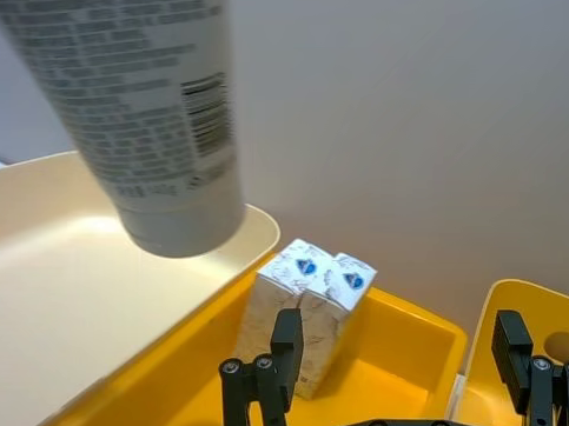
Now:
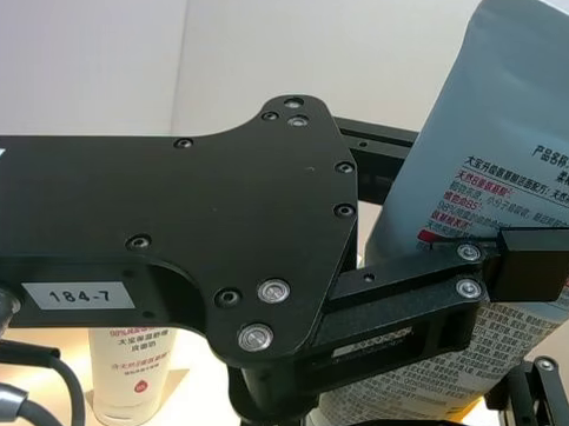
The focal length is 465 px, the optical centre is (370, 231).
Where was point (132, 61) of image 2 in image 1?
out of view
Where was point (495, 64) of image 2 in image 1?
out of view
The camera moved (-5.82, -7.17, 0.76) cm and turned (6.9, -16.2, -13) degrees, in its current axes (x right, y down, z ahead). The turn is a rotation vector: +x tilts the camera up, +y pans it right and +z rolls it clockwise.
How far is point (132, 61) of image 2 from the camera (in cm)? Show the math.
Same point in image 1: out of view, so can't triangulate
Depth by eye ≈ 57.2 cm
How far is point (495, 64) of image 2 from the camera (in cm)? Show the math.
Same point in image 1: out of view, so can't triangulate
Depth by eye ≈ 8.9 cm
